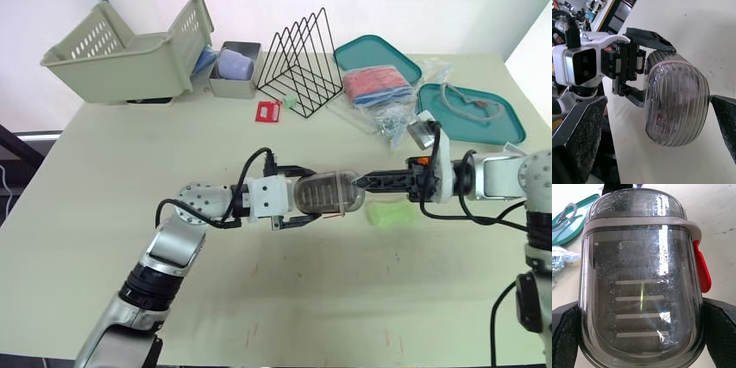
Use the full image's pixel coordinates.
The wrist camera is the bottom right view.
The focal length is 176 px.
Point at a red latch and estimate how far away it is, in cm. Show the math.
Location: (701, 267)
Opposite edges: (697, 240), (707, 291)
Span in pixels = sqrt((707 - 697)^2 + (291 - 240)^2) = 52 px
Physical span ≈ 3.1 cm
Depth = focal length * physical span / span in pixels = 176 * 3.1 / 52 = 10.5 cm
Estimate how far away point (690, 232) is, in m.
0.101
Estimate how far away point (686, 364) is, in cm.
8.1
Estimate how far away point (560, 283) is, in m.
0.342
